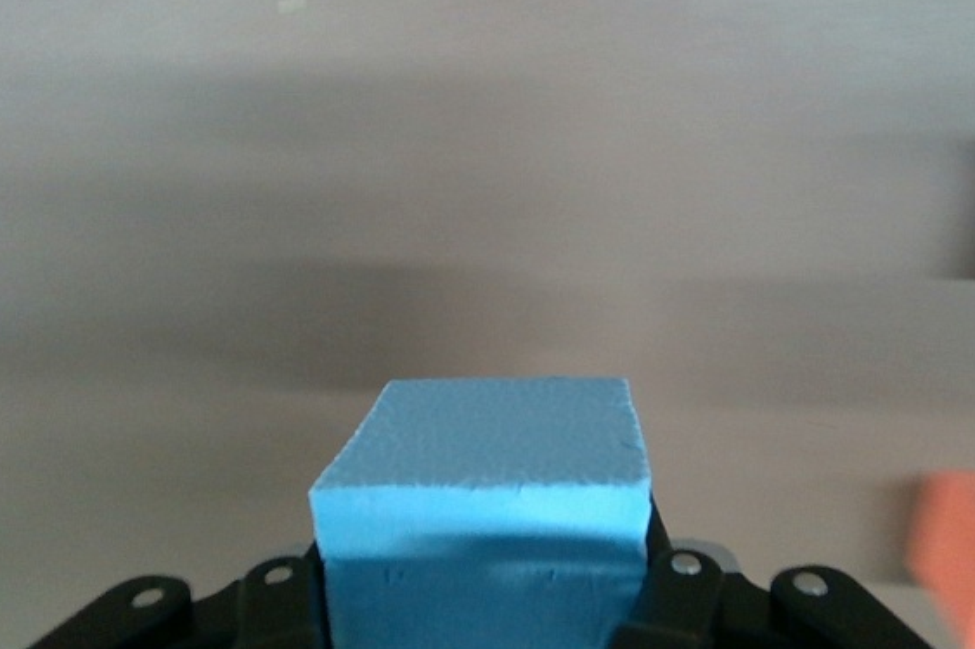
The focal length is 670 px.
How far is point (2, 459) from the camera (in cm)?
35.2
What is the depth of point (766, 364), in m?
0.314
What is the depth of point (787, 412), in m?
0.321
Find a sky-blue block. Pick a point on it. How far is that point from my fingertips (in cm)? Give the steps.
Where the fingertips would meet: at (502, 502), depth ≈ 16.4 cm
Sky-blue block: at (482, 507), depth ≈ 10.9 cm
Forward = object depth − fingertip depth = 10.9 − 16.4 = -5.5 cm
Right of the fingertips ≈ 0.0 cm
Down from the fingertips ≈ -1.9 cm
Total distance = √(forward² + right² + down²) = √((-5.5)² + 0.0² + (-1.9)²) = 5.8 cm
